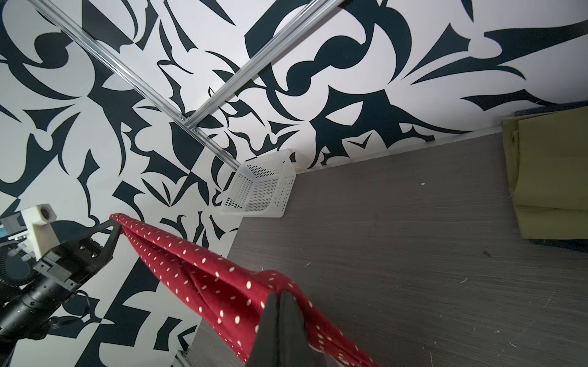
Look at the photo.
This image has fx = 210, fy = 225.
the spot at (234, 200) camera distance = 0.965 meters.
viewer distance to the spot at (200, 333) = 0.748 meters.
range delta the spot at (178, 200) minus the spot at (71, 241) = 0.506 meters.
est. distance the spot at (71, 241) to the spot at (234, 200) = 0.641 meters.
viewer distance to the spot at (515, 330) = 0.302 meters.
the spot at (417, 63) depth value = 0.440 meters.
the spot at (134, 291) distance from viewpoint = 0.707 meters.
